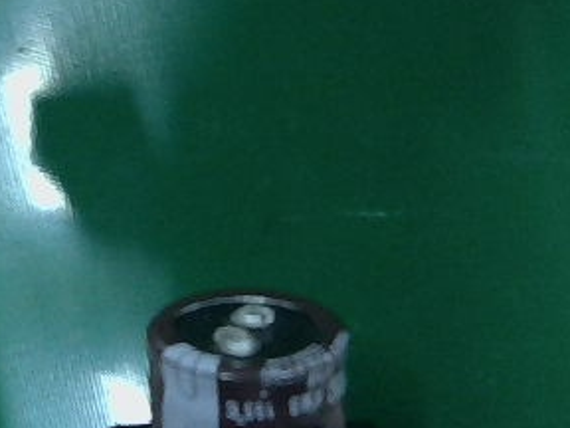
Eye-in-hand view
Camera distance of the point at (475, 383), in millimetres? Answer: roughly 221 mm
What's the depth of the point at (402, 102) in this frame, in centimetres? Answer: roughly 19.9 cm
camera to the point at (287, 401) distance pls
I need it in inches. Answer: roughly 5.2 in
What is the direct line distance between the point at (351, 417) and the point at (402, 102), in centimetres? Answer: roughly 7.5 cm
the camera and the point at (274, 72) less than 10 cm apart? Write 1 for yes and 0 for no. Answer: 0
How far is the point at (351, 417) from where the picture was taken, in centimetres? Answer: roughly 22.0 cm
